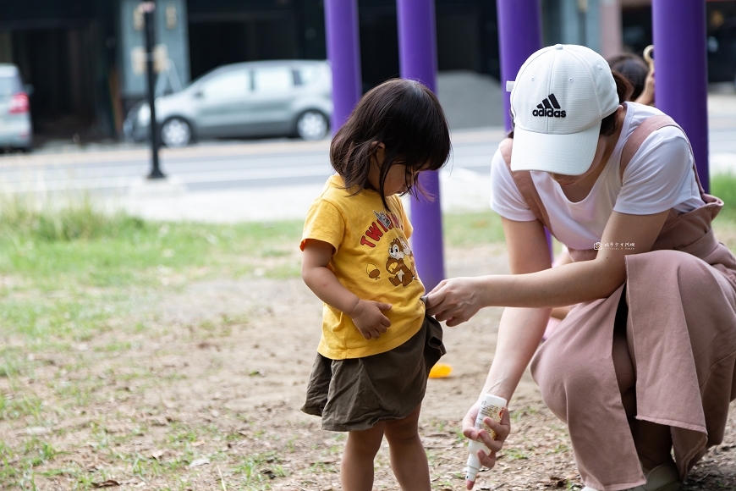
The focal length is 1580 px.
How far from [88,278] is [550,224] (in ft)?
20.3

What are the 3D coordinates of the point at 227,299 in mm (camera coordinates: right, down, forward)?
(-820, 313, 9214)

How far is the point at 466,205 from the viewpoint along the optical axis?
1483 centimetres

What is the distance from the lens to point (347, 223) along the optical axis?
3631 mm

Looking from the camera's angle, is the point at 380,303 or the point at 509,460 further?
the point at 509,460

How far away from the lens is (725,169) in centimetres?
1654

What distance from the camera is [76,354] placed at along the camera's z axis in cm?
738

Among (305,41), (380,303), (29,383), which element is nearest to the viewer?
(380,303)

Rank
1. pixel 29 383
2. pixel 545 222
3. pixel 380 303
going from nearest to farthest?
1. pixel 380 303
2. pixel 545 222
3. pixel 29 383

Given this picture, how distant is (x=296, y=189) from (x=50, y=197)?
511cm

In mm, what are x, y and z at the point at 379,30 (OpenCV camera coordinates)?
(288, -5417, 39973)

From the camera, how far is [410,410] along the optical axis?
3.77 metres

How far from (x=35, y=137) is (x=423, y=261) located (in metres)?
31.6

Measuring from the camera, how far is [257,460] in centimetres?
501

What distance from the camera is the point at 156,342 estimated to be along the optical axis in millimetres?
7738

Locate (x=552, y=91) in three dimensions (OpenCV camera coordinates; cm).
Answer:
(43, -36, 370)

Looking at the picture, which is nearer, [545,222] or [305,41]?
[545,222]

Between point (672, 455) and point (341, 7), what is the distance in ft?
10.6

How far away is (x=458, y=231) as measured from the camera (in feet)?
40.5

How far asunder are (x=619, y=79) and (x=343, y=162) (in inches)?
32.3

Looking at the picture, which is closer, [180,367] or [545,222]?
[545,222]

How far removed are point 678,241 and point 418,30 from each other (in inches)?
120

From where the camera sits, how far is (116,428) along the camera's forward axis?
5631mm
